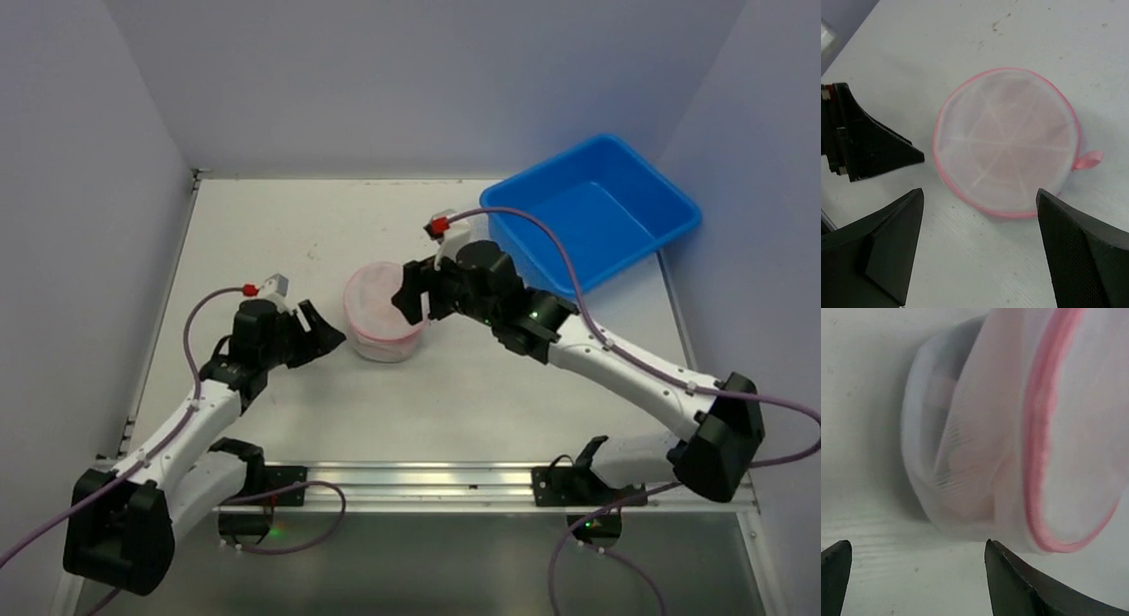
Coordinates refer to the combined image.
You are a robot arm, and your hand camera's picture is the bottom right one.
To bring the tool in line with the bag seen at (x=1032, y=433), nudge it right.
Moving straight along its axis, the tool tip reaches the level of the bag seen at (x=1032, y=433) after 2 centimeters.
